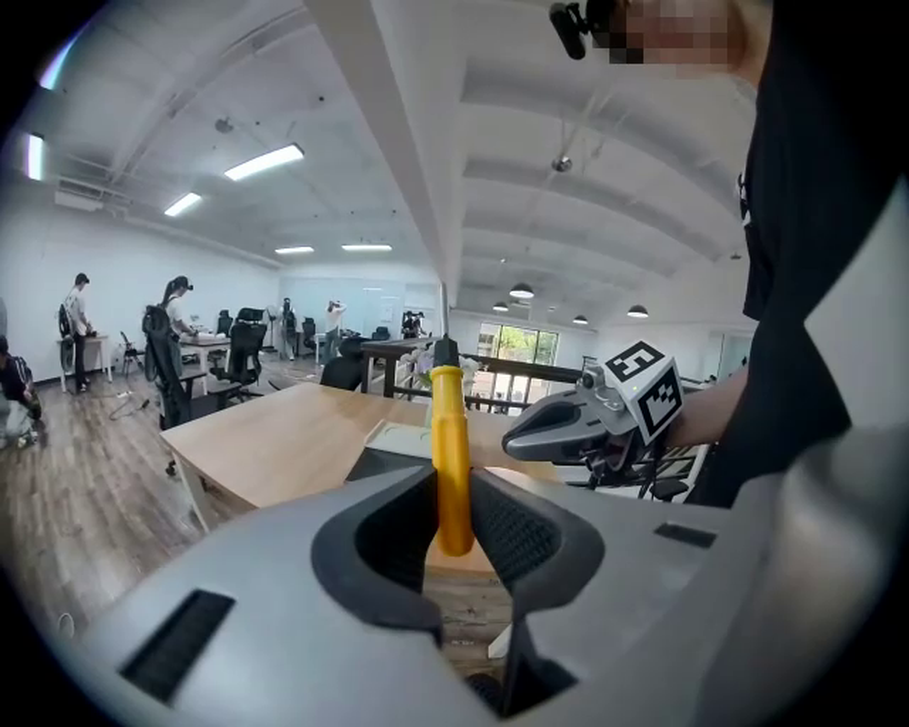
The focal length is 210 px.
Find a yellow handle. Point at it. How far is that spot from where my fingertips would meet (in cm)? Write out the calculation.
Where the fingertips would meet: pixel (467, 463), depth ≈ 11.0 cm
Yellow handle: pixel (450, 455), depth ≈ 10.7 cm
Ahead = object depth - fingertip depth = 10.7 - 11.0 = -0.3 cm
Right of the fingertips ≈ -0.9 cm
Down from the fingertips ≈ -0.6 cm
Distance = √(ahead² + right² + down²) = √((-0.3)² + (-0.9)² + (-0.6)²) = 1.1 cm
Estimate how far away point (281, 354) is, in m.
4.686
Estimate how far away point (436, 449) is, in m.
0.109
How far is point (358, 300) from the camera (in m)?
4.972
